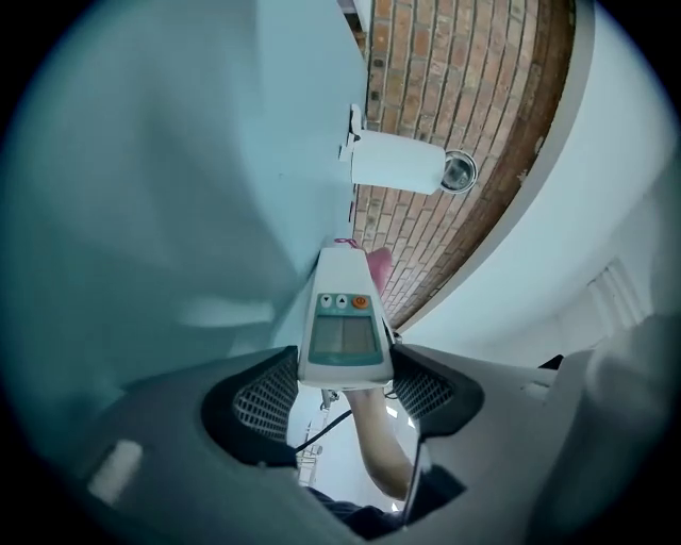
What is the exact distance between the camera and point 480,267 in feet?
2.143

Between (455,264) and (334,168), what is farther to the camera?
(455,264)

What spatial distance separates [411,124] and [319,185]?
1.719 feet

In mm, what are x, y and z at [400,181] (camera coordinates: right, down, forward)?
(139, -209, 357)

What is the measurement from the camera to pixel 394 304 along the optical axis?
136.4cm

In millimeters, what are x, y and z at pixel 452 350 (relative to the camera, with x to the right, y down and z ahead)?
(1576, 1231, 1912)

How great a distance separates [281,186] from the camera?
0.295 ft

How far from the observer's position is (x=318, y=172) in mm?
148

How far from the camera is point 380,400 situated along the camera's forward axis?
17.4 centimetres

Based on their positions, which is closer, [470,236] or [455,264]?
[470,236]

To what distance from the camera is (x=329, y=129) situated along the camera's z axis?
0.465ft

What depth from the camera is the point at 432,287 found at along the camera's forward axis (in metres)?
1.073

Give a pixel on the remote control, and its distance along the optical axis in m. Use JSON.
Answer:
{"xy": [345, 319], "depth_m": 0.102}

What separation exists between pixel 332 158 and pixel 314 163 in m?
0.066

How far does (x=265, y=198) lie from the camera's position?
0.078 meters

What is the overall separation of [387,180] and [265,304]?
0.393 m

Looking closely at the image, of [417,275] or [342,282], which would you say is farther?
[417,275]

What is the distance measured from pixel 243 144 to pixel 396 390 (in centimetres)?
14.8
